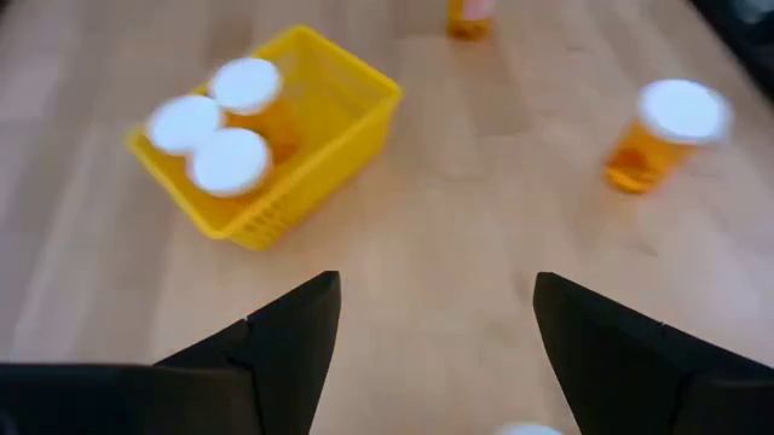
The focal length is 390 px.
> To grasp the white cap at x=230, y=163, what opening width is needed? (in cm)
Maybe 4.3 cm.
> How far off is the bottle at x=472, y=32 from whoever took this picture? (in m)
0.353 m or so.
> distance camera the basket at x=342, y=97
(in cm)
Its depth is about 30.7 cm.
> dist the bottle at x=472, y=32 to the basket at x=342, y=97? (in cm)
About 14.1 cm, straight-line.
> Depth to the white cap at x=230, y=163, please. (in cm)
It's roughly 21.5 cm from the lens.
